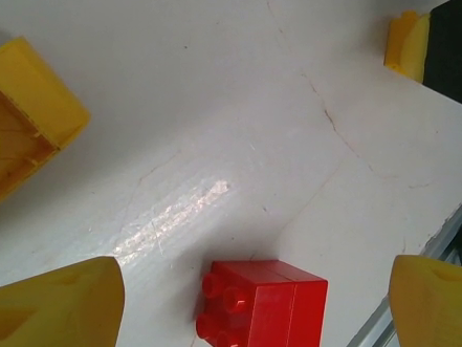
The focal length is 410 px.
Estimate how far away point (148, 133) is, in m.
0.157
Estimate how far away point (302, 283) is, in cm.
16.2
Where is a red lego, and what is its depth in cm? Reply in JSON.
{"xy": [261, 319], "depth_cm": 15.0}
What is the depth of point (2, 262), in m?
0.128
